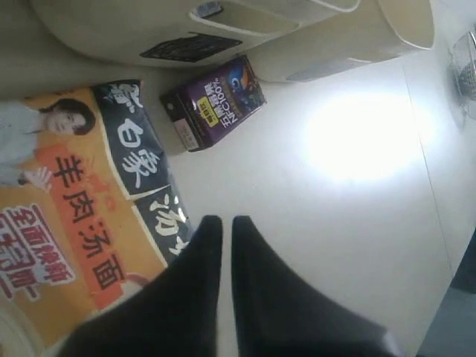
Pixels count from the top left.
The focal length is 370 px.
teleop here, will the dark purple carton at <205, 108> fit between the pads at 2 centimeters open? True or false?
false
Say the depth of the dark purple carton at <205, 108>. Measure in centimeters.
About 28.6 centimeters.
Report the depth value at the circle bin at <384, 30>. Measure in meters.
Depth: 0.279 meters.
